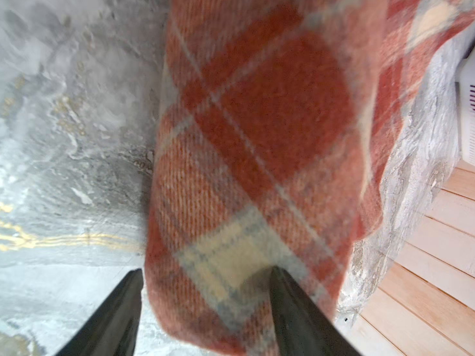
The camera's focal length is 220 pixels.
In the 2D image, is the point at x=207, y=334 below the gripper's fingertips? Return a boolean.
True.
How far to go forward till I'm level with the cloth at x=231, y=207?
About 0.4 inches.
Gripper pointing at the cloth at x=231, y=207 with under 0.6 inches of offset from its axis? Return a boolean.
false
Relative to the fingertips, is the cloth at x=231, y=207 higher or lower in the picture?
Higher.
